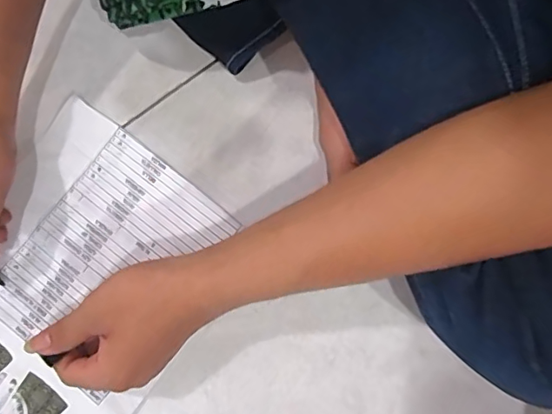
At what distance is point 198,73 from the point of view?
45.3 cm

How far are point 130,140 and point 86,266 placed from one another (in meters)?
0.11

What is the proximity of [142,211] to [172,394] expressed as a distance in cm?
14.8

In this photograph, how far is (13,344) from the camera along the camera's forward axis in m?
0.37

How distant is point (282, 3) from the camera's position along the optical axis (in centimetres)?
39.1

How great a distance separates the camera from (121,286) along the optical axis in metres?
0.31

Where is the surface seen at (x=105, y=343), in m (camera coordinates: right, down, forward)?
(-0.109, 0.087, 0.308)

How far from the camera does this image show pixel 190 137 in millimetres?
438

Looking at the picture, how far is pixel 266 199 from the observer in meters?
0.44

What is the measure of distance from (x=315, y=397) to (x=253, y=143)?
216 mm

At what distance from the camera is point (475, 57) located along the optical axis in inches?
12.88

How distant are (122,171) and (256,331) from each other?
0.17 metres

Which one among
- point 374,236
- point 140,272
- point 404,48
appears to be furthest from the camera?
point 404,48

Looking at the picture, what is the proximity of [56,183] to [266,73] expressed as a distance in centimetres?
20.7

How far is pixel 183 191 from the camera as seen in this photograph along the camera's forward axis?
0.42 metres

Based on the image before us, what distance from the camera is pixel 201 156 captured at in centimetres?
43.6

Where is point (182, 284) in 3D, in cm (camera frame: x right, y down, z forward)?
(-5.7, 4.7, 29.9)

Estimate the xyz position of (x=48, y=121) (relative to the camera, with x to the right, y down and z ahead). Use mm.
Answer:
(-196, -74, 414)

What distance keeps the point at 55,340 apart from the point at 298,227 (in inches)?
7.12

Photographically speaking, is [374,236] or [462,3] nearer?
[374,236]

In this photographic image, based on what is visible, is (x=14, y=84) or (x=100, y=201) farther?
(x=100, y=201)

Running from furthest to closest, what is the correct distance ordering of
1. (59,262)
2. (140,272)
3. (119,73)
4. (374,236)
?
1. (119,73)
2. (59,262)
3. (140,272)
4. (374,236)
